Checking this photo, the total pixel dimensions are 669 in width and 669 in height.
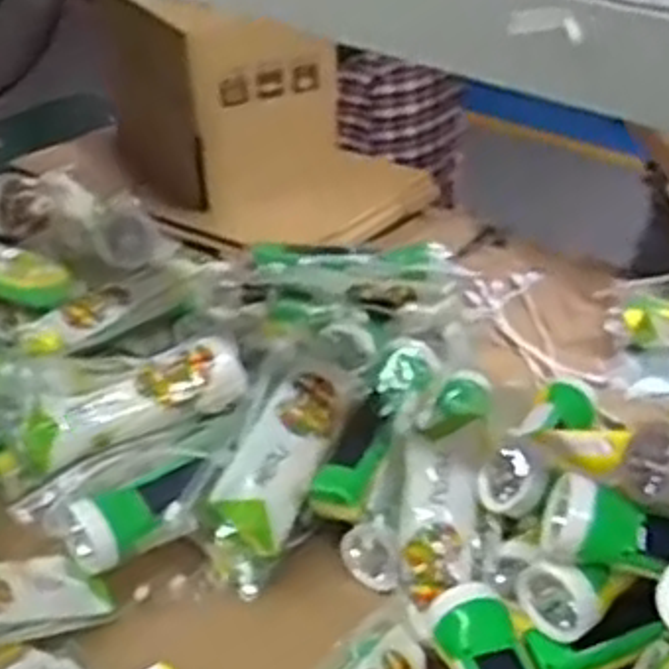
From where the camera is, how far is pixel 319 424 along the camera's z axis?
849 millimetres

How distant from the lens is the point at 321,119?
50.10 inches

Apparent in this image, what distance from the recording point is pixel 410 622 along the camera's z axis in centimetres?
73.7

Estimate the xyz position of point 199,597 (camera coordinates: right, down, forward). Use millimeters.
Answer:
(-99, 195, 822)

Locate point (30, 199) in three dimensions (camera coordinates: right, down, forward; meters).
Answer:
(-0.268, -0.117, 1.027)

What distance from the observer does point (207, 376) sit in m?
0.852

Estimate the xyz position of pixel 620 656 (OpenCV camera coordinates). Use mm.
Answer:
(186, 209, 702)

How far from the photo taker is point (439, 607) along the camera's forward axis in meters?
0.722

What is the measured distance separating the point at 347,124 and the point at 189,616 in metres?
0.774

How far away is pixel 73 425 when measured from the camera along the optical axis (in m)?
0.846

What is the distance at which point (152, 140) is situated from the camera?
128.0 centimetres

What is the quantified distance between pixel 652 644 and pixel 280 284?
0.445 metres

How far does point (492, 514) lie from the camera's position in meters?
0.749

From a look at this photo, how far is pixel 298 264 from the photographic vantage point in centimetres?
95.5
